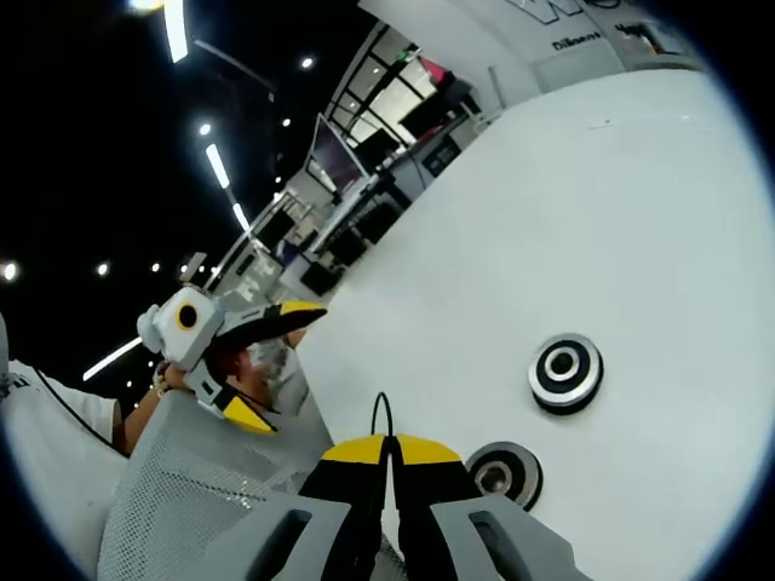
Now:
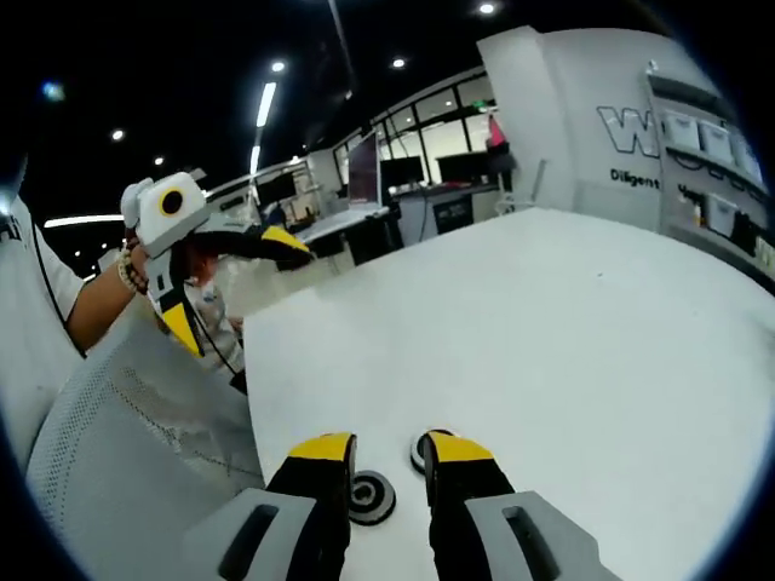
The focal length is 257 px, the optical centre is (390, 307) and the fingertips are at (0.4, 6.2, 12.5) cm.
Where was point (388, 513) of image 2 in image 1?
[537, 493]
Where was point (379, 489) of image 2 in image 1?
[513, 465]
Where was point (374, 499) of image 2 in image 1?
[511, 482]
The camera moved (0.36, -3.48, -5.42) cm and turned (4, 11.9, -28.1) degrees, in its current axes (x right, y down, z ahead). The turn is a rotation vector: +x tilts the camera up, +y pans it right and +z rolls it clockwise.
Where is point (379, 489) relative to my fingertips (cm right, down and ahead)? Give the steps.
In image 1: (513, 465)
Lens distortion: too large to triangulate
Depth by eye: about 14.7 cm
Right of the camera: about -0.8 cm
Down from the camera: about 12.8 cm
Offset = (right, down, depth) - fingertips = (-0.8, 12.8, 14.7) - (0.4, 6.2, 12.5) = (-1.2, 6.6, 2.2) cm
Between the fingers? no
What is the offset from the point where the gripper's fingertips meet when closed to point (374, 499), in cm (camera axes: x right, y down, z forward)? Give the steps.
In image 1: (511, 482)
Lens distortion: too large to triangulate
Depth by eye: about 14.0 cm
Right of the camera: about -1.1 cm
Down from the camera: about 13.2 cm
Offset = (right, down, depth) - fingertips = (-1.1, 13.2, 14.0) - (0.4, 6.2, 12.5) = (-1.5, 7.0, 1.5) cm
Between the fingers? no
